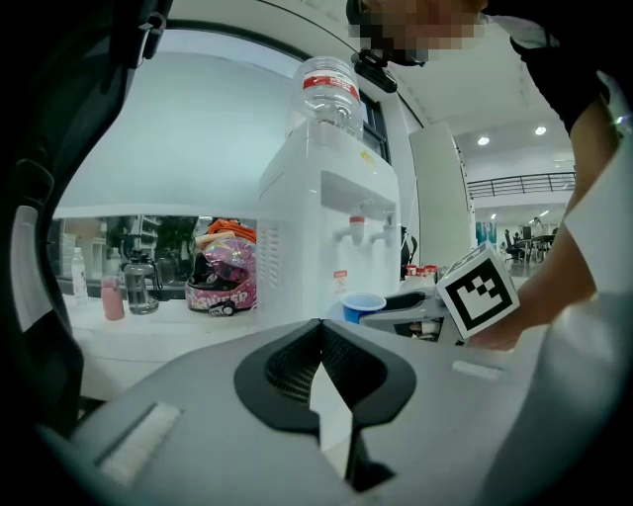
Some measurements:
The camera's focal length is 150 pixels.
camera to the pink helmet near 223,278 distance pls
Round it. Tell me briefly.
From the viewpoint of this photo, the pink helmet near 223,278 is 16 in away.
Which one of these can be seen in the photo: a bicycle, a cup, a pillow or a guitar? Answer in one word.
Cup
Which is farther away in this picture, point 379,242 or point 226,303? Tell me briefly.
Comparing how far point 379,242 and point 226,303 are from the camera, the farther is point 226,303.
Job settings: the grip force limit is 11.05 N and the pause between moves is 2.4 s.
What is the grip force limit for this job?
11.05 N
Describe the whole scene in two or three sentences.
A white water dispenser with a clear bottle on top stands on a white counter by a window, with a pink helmet and some bottles to its left. On the right, a person leans in near a cube with a black-and-white marker and a blue cup. A gripper's dark jaws are in the foreground, and a bright indoor space with a railing is visible in the background.
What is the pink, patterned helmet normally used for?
Protecting a rider's head
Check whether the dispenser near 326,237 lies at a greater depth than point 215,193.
Nope.
